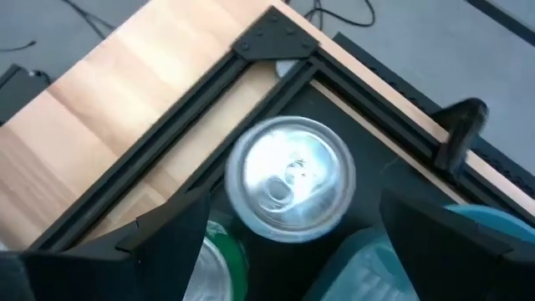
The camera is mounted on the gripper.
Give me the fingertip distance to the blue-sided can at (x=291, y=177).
23 mm
